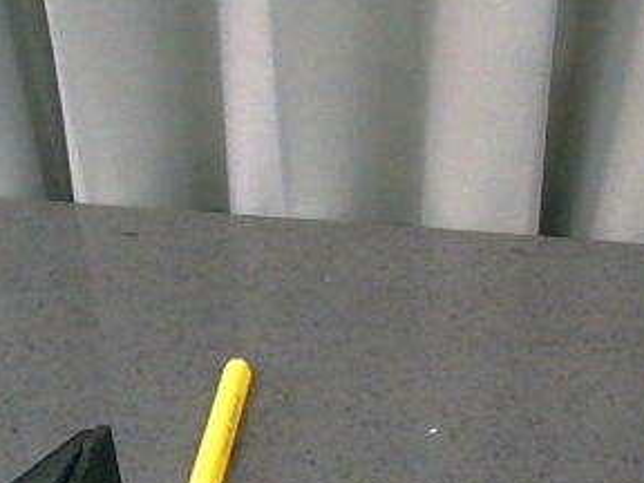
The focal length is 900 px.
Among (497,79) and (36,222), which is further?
(36,222)

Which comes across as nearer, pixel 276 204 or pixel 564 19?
pixel 564 19

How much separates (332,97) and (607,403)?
291mm

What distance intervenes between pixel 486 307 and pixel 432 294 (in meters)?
0.038

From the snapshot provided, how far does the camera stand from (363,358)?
53.3 centimetres

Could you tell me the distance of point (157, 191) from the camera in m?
0.722

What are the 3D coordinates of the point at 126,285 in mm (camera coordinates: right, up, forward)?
(-129, -29, 604)

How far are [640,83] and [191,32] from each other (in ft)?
1.058

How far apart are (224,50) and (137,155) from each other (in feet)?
0.372

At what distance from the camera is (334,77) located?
0.636 m

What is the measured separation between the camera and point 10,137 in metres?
0.716

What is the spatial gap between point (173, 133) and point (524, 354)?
0.327 meters

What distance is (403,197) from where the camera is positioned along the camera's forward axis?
2.308 ft

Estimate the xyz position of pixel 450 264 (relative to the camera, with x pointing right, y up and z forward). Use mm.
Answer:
(92, -17, 631)

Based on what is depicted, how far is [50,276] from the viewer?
61.6cm

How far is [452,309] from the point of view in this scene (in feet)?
1.903

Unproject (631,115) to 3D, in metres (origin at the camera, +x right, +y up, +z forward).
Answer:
(0.215, 0.088, 0.608)

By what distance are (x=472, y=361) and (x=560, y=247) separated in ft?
0.547

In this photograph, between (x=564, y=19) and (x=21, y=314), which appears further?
(x=564, y=19)

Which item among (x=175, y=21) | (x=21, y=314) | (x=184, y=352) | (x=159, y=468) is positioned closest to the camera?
(x=159, y=468)

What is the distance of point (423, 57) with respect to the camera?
63.5cm

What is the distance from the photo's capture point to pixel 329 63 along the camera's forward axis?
2.070ft

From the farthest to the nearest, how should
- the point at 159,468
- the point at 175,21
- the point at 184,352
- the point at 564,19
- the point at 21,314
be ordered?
the point at 175,21 > the point at 564,19 > the point at 21,314 > the point at 184,352 > the point at 159,468
